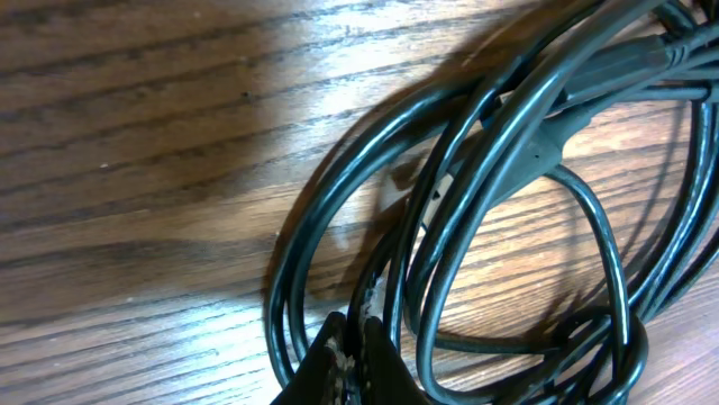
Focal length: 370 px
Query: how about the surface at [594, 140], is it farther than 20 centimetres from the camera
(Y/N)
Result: N
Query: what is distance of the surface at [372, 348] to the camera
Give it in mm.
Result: 72 millimetres
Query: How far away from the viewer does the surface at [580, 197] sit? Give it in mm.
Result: 115 millimetres
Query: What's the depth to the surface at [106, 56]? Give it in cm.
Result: 6.1 centimetres
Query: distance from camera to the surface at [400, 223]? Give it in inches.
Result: 3.8 inches
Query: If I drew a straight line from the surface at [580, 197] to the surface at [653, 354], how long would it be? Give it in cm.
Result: 15.2 centimetres
